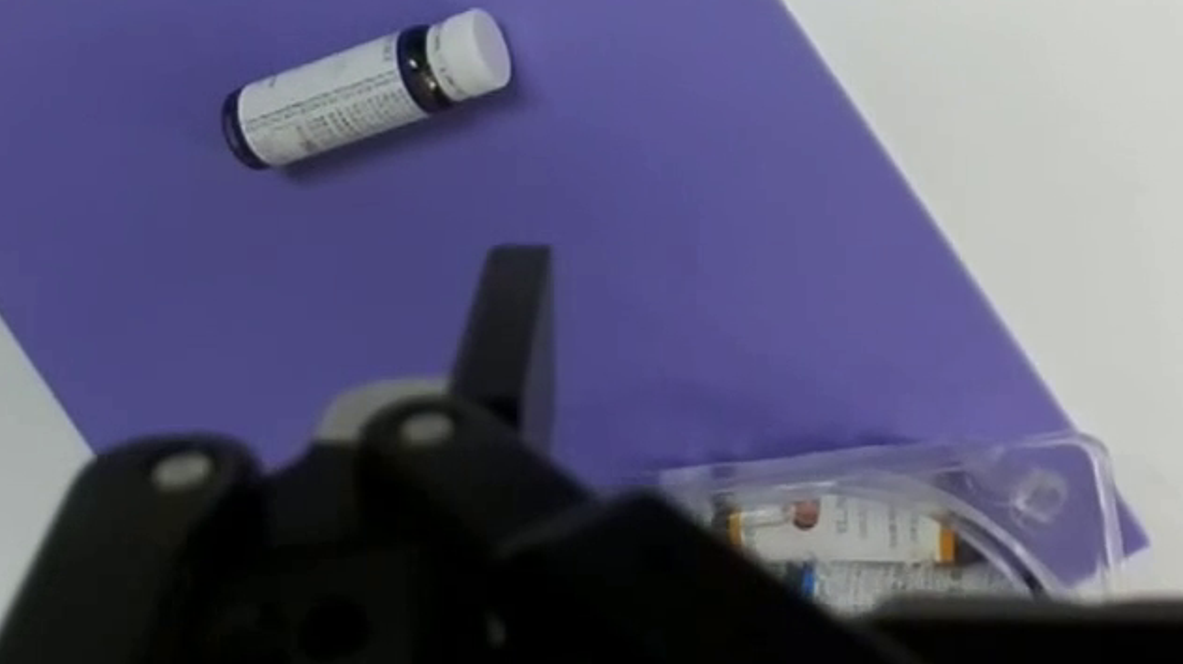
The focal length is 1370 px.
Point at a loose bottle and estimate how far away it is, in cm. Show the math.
Location: (339, 100)
Endpoints: (228, 140), (505, 43)
Apparent size = sqrt((505 - 228)**2 + (140 - 43)**2) = 293 px
Actual size ~ 8.1 cm
Distance = focal length * actual size / apparent size = 1370 * 8.1 / 293 = 37.9 cm
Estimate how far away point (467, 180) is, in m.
0.386
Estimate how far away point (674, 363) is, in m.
0.380
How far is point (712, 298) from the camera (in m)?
0.374
